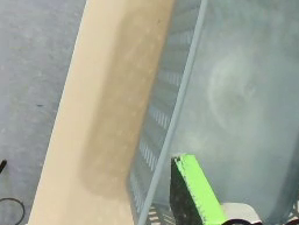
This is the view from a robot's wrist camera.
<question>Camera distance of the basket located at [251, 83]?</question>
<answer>44.4cm.</answer>
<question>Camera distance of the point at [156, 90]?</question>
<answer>39.9cm.</answer>
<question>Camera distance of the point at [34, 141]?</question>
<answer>128.1cm.</answer>
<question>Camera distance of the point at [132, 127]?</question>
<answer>42.9cm.</answer>
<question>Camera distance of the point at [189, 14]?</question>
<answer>33.6cm.</answer>
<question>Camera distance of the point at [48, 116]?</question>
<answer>127.9cm.</answer>
